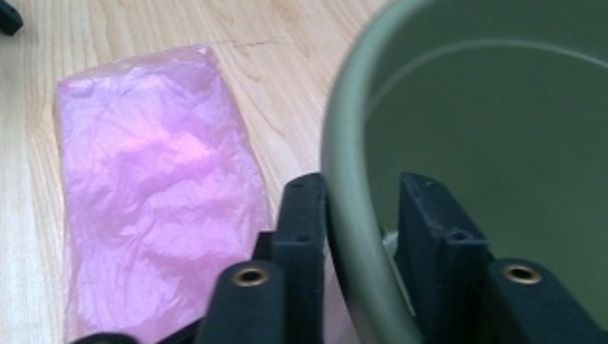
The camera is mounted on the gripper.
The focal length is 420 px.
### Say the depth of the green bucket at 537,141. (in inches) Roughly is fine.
8 inches

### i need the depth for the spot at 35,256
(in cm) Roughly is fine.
26 centimeters

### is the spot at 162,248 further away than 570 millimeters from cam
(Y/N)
N

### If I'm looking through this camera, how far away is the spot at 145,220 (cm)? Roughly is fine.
29 centimeters

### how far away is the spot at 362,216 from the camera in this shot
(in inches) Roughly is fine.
4 inches

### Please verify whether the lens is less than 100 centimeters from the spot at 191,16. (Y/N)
Y

